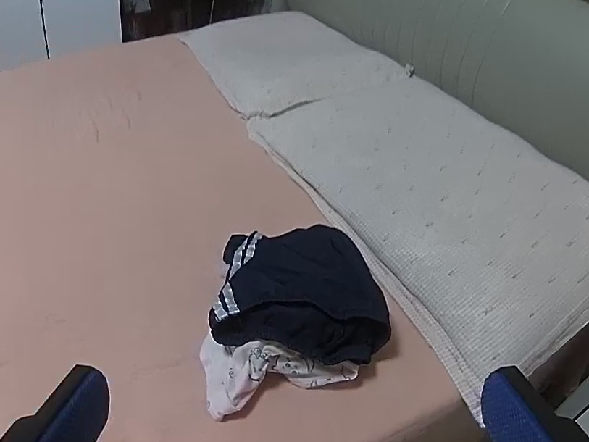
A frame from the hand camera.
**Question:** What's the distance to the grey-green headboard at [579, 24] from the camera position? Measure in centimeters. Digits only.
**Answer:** 64.1

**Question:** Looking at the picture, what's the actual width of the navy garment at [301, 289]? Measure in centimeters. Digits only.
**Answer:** 19.1

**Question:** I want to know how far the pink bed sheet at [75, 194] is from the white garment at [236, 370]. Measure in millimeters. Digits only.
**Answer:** 491

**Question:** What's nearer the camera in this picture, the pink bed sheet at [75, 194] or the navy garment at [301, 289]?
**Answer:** navy garment

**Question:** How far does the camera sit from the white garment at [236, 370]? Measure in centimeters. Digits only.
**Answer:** 45.5

